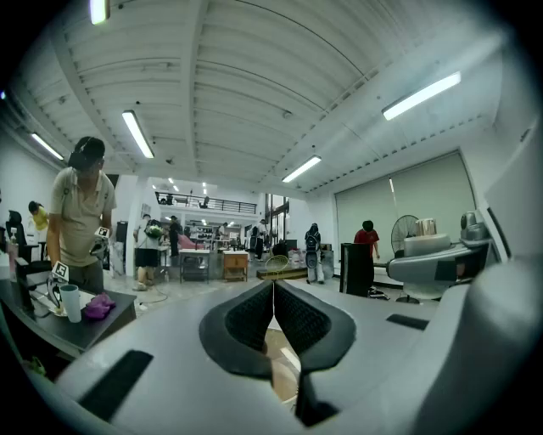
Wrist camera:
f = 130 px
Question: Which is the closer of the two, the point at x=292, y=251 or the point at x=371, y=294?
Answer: point at x=371, y=294

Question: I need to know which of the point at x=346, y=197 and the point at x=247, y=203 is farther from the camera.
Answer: point at x=247, y=203

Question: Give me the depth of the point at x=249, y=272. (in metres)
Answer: 3.47

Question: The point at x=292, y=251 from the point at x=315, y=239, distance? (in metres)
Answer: 1.28

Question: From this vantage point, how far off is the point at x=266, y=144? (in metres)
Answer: 2.21

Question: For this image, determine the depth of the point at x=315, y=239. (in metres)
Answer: 3.14

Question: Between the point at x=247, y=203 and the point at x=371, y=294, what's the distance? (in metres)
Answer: 5.87

